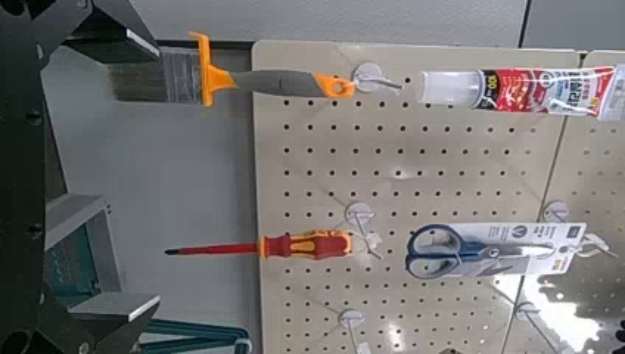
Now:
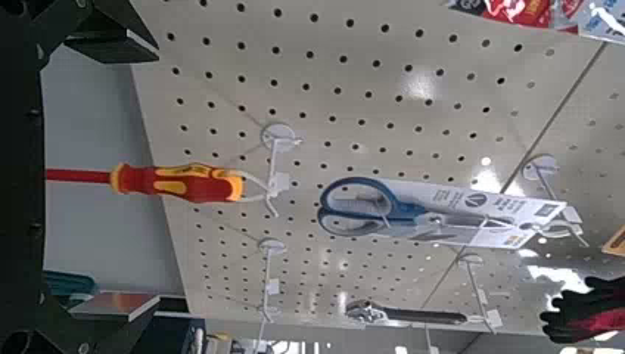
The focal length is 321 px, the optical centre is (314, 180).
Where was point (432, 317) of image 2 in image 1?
out of view
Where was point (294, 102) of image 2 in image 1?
[368, 185]
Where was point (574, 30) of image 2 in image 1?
[545, 110]
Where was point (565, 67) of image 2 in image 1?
[546, 138]
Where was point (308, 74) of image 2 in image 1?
[377, 164]
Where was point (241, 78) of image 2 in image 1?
[331, 172]
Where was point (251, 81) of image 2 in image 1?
[338, 174]
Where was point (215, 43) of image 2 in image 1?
[316, 151]
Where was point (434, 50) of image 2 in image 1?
[458, 138]
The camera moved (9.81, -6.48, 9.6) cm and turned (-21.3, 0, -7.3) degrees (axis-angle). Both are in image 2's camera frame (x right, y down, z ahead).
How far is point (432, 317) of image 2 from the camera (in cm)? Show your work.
In image 1: out of view, so can't triangulate
Depth ~ 38.7 cm
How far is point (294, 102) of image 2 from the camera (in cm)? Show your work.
In image 1: (368, 185)
Lens distortion: small
With the camera's turn undone = (368, 185) rotated by (21.3, 0, 7.3) degrees = (378, 68)
Parallax in x = 378 - 294 = 84 px
Pixels from centre = 378 - 314 = 64 px
Depth = (focal length * move right - pixels from centre * move ahead) / parallax = (321 * 9.81 - 64 * 9.6) / 84 = (3149.01 - 614.4) / 84 = 2534.61 / 84 = 30.2 cm
